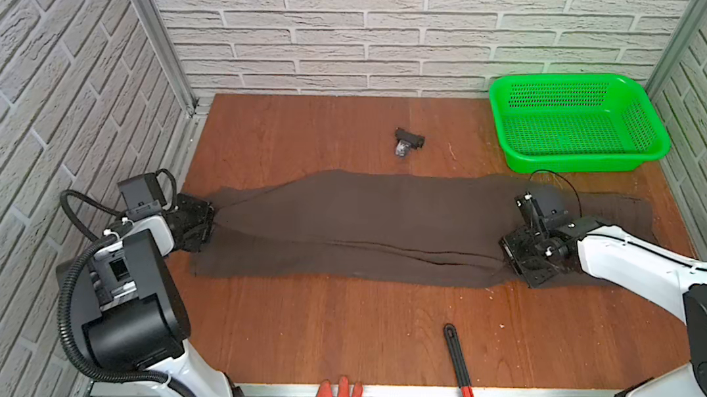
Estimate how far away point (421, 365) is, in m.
0.833
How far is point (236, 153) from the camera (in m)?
1.135
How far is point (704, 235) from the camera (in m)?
1.047
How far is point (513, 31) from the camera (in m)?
1.129
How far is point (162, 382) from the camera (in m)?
0.513
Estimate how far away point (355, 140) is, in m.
1.168
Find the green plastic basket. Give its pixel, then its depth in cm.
(598, 122), 121.9 cm
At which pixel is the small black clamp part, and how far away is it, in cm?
(405, 141), 113.9 cm
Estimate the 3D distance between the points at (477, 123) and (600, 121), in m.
0.318
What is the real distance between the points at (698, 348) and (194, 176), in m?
1.000
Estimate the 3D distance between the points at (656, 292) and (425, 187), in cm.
59.1
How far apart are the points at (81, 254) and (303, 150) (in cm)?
68.5
